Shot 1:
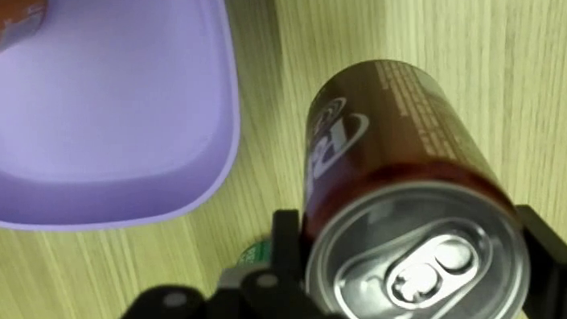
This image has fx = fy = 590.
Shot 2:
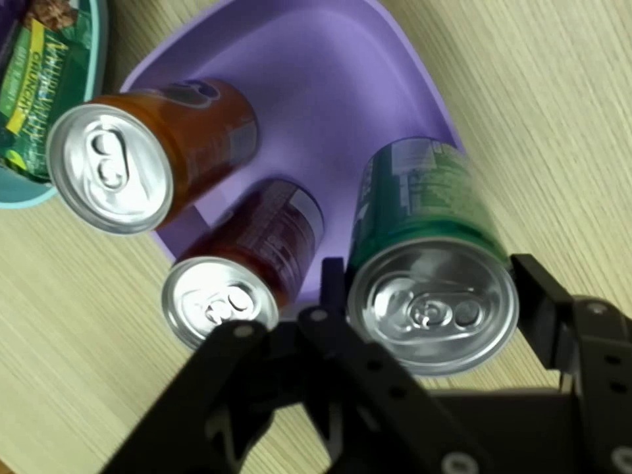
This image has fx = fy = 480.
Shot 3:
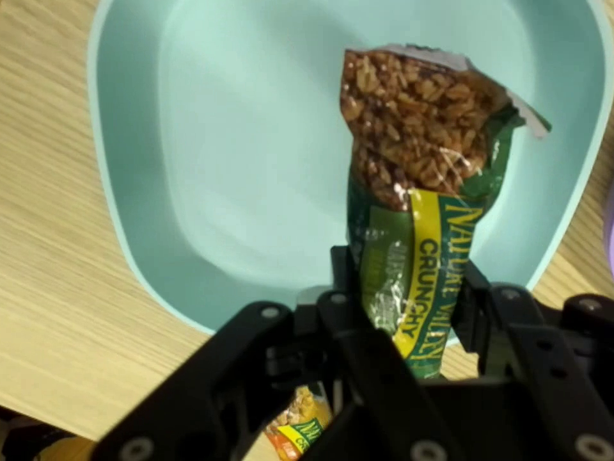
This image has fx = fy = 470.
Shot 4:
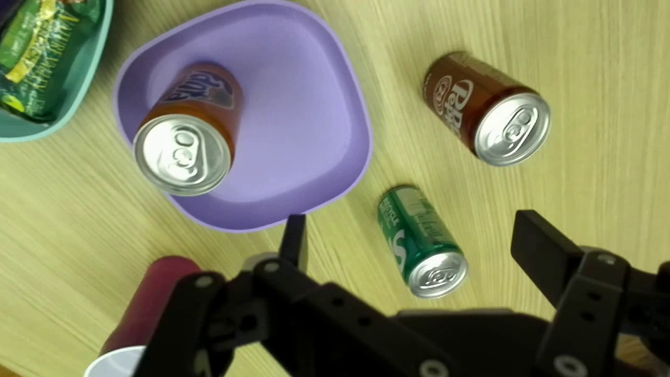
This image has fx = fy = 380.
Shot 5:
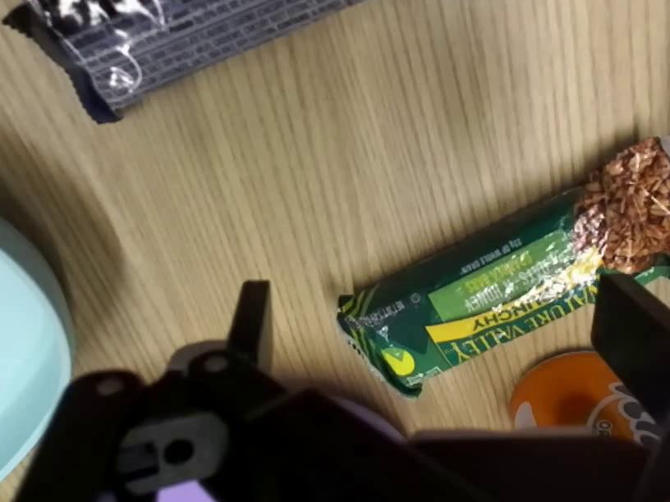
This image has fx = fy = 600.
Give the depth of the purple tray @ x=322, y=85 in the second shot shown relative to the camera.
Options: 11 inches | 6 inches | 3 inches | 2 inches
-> 11 inches
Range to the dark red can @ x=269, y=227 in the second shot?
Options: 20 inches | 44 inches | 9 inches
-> 9 inches
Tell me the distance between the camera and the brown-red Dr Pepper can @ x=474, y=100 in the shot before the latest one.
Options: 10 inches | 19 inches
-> 10 inches
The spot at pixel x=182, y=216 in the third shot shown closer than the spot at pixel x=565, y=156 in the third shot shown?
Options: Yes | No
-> No
